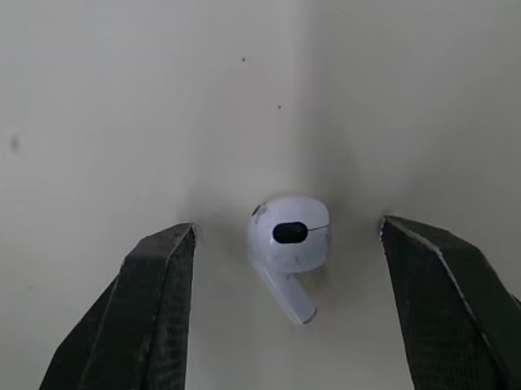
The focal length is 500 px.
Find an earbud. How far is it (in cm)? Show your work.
Pixel: (289, 228)
Edges: (288, 196), (288, 316)
Size in the image = 316 - 196 = 120 px
Physical size ≈ 2.6 cm
Distance = focal length * physical size / size in the image = 500 * 2.6 / 120 = 10.8 cm
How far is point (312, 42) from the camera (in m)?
0.093
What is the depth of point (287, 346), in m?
0.110
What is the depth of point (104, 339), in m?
0.065
